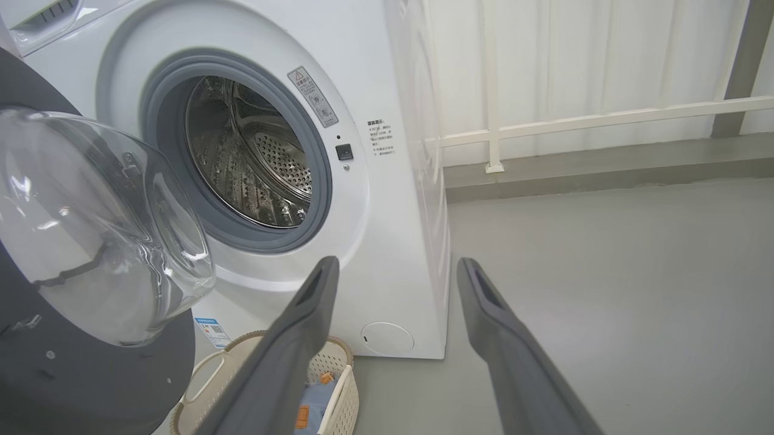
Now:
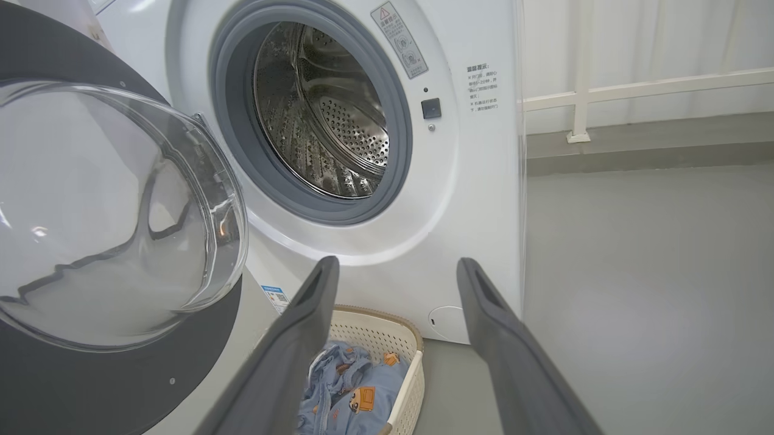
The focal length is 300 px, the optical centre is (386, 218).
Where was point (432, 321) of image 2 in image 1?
[364, 338]
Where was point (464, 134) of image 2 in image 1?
[371, 174]
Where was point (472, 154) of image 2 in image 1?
[379, 189]
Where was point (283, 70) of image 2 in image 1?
[216, 110]
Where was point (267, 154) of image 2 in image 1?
[199, 188]
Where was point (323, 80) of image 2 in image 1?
[258, 118]
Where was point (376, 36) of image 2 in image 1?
[294, 93]
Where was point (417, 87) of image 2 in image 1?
[331, 134]
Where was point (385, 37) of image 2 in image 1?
[301, 94]
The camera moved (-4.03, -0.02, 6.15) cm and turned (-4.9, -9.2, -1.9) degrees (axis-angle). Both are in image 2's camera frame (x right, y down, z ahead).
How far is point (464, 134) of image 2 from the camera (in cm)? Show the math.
Same point in image 1: (371, 174)
Lens distortion: small
Without the rotation = (371, 174) rotated by (4.9, 9.2, 1.9) degrees = (421, 147)
Shift in x = 421 − 464 = -43 px
Pixels from centre = 421 − 386 = 35 px
Depth = (focal length × move right − pixels from centre × move ahead) ÷ shift = (300 × (-4.03) − 35 × 6.15) ÷ (-43) = (-1209 − 215.25) ÷ (-43) = -1424.25 ÷ (-43) = 33.1 cm
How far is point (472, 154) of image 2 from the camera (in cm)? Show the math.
Same point in image 1: (379, 189)
Lens distortion: small
Without the rotation = (379, 189) rotated by (4.9, 9.2, 1.9) degrees = (429, 163)
Shift in x = 429 − 472 = -43 px
Pixels from centre = 429 − 386 = 43 px
Depth = (focal length × move right − pixels from centre × move ahead) ÷ shift = (300 × (-4.03) − 43 × 6.15) ÷ (-43) = (-1209 − 264.45) ÷ (-43) = -1473.45 ÷ (-43) = 34.3 cm
